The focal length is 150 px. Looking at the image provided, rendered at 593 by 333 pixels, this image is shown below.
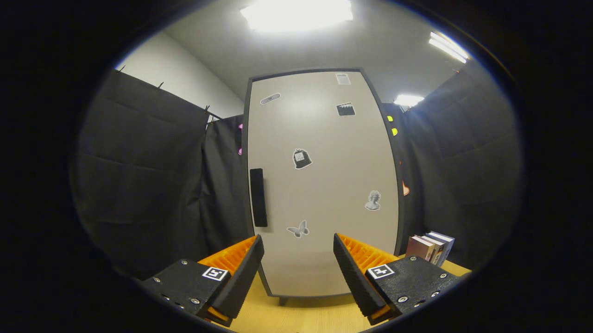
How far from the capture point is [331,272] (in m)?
0.285

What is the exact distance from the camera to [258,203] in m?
0.321

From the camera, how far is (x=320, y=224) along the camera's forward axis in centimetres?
30.5

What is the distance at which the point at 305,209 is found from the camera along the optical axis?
0.314m

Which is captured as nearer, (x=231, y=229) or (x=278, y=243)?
(x=278, y=243)

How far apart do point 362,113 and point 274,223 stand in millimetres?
363

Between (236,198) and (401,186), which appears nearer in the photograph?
(401,186)

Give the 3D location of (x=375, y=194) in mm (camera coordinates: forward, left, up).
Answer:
(296, -162, -53)

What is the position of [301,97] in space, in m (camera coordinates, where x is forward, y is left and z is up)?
(0.344, -0.005, 0.221)

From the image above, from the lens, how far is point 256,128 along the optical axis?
1.148 ft

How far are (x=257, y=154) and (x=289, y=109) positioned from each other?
151 mm

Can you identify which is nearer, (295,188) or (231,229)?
(295,188)

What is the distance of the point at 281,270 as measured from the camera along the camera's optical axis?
0.299 m

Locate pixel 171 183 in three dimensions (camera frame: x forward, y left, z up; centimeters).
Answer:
(78.2, 90.9, -9.2)

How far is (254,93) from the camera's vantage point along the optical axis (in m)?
0.364

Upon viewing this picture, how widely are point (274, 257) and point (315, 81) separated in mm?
531

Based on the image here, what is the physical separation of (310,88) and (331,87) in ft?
0.184

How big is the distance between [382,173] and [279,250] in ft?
1.015

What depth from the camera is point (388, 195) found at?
290 mm

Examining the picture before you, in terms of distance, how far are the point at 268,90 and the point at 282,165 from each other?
0.250m

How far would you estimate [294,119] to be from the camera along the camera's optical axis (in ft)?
1.116
